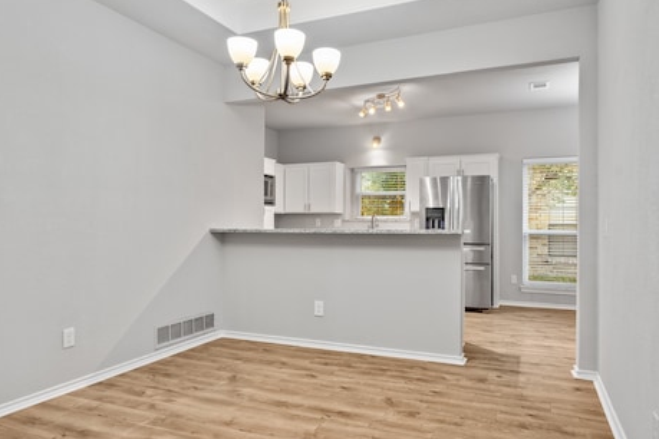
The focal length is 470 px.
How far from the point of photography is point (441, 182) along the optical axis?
631 cm

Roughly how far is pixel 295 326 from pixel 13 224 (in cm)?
225

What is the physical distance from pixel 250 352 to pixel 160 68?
2.37 m

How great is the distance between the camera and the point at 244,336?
168 inches

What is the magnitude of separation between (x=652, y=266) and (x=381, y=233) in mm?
2228

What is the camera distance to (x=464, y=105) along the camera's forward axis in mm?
6107

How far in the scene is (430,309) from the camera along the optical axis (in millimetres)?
3583

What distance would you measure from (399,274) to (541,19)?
2113mm

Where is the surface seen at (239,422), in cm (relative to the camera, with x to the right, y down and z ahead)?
(-47, 107, 243)

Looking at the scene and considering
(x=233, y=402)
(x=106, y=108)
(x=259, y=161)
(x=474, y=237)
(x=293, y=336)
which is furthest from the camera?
(x=474, y=237)

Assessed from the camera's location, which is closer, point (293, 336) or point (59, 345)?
point (59, 345)

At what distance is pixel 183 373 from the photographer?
3.27 metres

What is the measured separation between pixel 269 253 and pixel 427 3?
238 centimetres

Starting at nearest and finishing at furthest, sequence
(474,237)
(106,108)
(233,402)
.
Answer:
1. (233,402)
2. (106,108)
3. (474,237)

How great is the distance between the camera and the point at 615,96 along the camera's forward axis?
242 cm

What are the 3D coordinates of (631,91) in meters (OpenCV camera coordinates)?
(1.30, -0.55, 1.99)

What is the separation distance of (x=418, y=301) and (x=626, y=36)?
2.21m

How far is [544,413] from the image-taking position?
253 cm

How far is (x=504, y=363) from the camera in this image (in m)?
3.51

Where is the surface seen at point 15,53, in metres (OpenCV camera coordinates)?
(-1.77, -0.93, 2.67)

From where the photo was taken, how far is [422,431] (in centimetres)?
231

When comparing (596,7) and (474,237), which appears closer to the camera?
(596,7)

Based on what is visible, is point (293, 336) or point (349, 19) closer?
point (349, 19)
